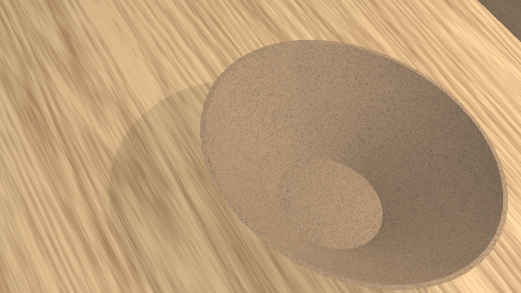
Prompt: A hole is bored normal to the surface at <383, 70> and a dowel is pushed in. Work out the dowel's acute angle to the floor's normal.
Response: 50°

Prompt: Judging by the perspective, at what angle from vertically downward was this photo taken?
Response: 43°

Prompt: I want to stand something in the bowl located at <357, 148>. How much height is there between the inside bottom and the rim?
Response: 5.7 centimetres

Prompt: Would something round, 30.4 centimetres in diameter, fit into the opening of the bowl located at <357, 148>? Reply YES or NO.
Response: NO

